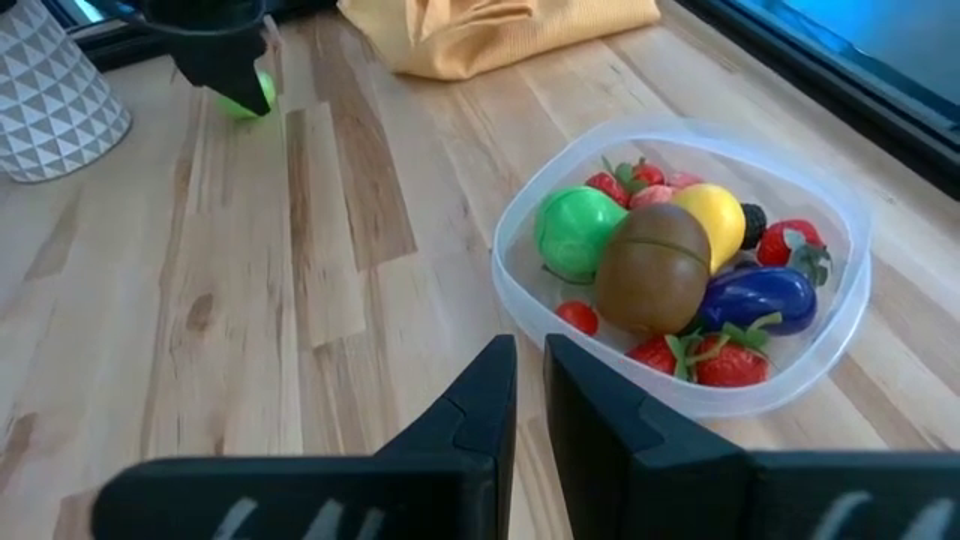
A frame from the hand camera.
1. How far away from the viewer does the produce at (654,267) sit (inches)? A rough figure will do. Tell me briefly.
Roughly 9in.
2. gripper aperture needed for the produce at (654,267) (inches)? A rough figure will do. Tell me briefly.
2in, roughly.
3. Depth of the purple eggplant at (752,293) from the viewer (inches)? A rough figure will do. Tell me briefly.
Looks like 9in.
